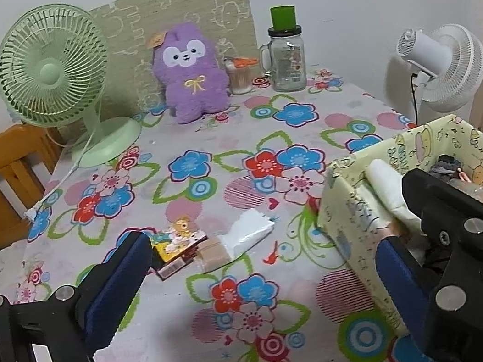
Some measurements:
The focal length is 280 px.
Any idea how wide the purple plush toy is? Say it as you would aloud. Five inches.
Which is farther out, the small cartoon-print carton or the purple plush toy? The purple plush toy.
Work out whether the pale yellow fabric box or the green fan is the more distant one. The green fan.
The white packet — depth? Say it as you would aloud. Twelve inches.
